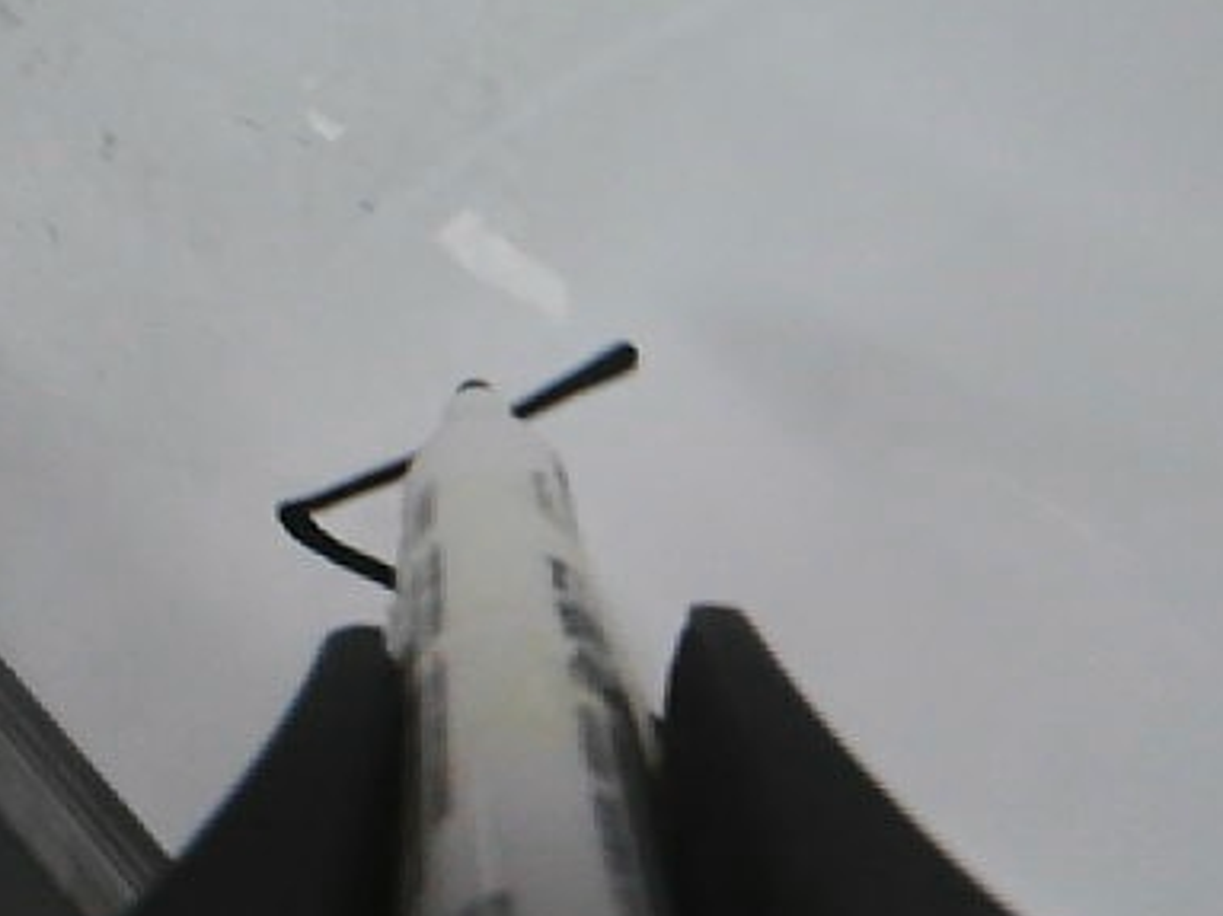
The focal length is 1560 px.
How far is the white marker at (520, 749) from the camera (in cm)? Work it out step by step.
True size ≈ 1.4 cm
Opposite edges: (405, 751), (645, 747)
Apparent size = √((645 - 405)² + (751 - 747)²) = 240 px
Distance = focal length · true size / apparent size = 1560 · 1.4 / 240 = 9.1 cm
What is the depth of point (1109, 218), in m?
0.189
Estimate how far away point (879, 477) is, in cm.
19.9
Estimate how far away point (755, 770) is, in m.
0.087
